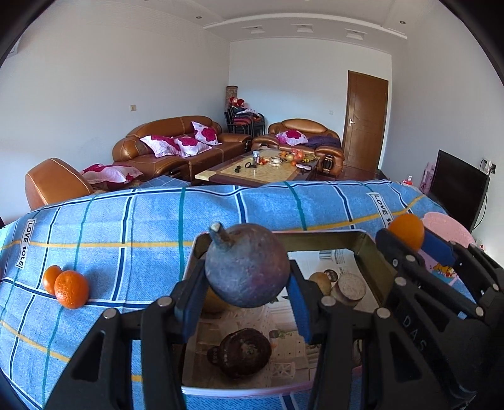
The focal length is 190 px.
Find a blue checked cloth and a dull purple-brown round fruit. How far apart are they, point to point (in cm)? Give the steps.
Blue checked cloth: at (126, 227), depth ≈ 21.3 cm
Dull purple-brown round fruit: at (247, 265), depth ≈ 8.7 cm
Gap across the image ≈ 15.4 cm
Depth gap = 21.3 − 8.7 = 12.6 cm
Total distance = √(gap across the image² + depth gap²) = √(15.4² + 12.6²) = 19.9 cm
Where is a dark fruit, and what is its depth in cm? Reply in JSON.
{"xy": [243, 351], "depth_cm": 10.9}
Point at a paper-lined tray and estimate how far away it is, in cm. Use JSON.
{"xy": [371, 252], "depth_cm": 18.7}
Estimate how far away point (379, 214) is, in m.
0.251
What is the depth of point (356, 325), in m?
0.060
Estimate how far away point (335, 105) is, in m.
3.093
